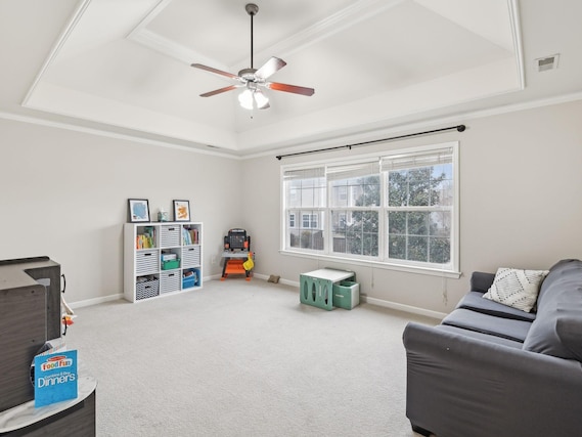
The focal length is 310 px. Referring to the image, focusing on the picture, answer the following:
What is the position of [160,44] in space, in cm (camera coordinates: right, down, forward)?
(-142, -188, 334)

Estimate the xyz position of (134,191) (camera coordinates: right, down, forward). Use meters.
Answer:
(-2.37, -0.40, 4.67)

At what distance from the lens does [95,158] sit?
4.27 metres

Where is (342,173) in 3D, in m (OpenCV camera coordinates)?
(0.77, -0.69, 4.84)

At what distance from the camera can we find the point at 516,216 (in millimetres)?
3444

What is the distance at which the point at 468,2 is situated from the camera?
2455mm

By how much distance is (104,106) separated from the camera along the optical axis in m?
3.95

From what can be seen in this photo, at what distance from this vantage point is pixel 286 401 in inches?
85.4

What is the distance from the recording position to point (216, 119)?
510 centimetres

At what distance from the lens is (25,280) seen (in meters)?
1.08

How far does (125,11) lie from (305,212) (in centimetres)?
368

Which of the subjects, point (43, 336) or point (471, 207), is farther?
point (471, 207)

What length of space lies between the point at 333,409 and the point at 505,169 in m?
3.05

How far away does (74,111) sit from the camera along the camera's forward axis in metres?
3.68

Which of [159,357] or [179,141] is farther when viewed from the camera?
[179,141]

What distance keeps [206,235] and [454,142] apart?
162 inches

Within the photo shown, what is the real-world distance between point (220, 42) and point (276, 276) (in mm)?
3731

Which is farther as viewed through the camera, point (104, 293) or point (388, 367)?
point (104, 293)

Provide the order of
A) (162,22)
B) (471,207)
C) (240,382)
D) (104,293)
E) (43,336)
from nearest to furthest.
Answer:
(43,336)
(240,382)
(162,22)
(471,207)
(104,293)

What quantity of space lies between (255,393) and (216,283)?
3.35 metres

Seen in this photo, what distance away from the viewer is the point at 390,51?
10.9 ft

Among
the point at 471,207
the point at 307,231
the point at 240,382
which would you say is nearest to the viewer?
the point at 240,382

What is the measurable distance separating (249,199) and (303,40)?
3.33m
